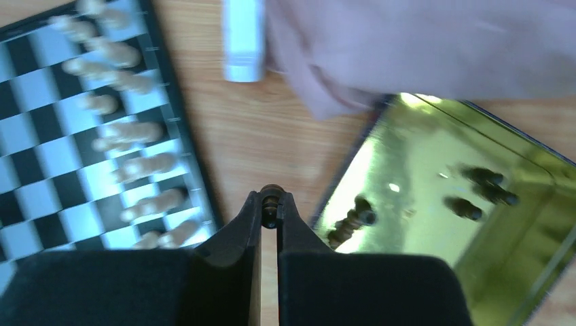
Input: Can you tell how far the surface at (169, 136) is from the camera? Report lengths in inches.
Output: 10.1 inches
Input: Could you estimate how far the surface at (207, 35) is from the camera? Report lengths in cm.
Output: 26.3 centimetres
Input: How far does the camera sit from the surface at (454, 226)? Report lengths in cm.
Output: 26.0 centimetres
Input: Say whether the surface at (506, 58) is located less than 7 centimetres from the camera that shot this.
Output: no
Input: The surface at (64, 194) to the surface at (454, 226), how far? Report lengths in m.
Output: 0.356 metres
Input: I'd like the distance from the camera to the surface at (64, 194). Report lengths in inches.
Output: 10.5 inches
